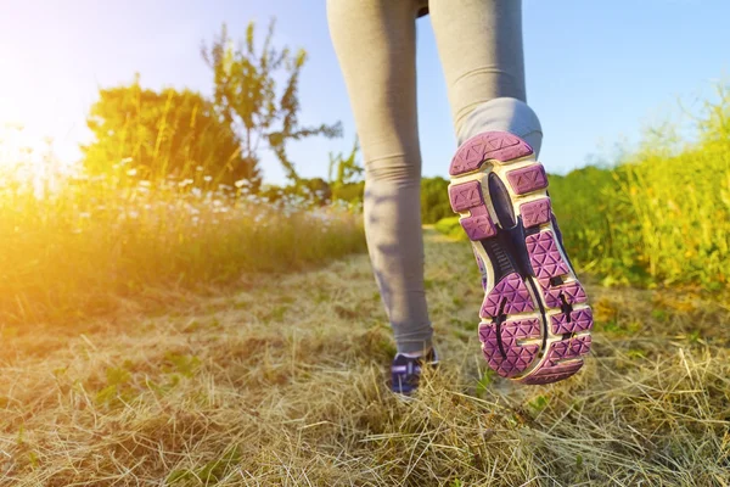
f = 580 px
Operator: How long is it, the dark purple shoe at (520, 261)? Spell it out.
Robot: Ten inches
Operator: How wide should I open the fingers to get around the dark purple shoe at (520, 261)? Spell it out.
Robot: Three inches
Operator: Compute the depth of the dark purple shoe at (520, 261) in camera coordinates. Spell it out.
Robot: Twenty-three inches
